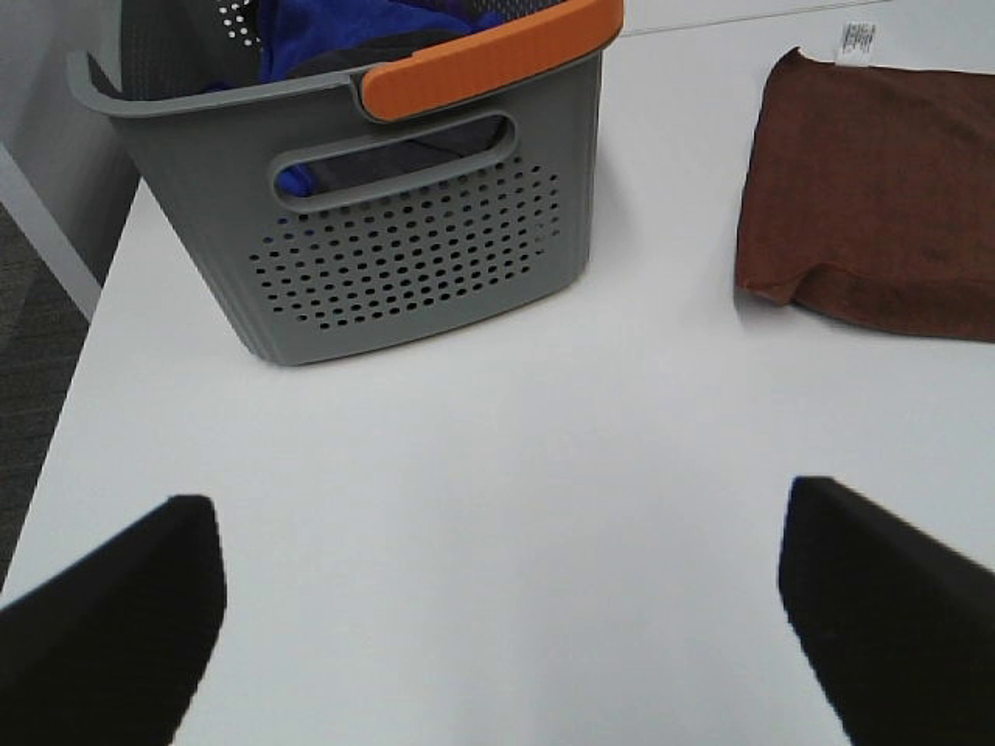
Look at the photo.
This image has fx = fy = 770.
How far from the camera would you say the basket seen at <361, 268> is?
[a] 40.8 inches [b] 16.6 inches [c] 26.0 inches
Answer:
b
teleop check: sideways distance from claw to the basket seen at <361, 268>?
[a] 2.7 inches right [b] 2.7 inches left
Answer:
b
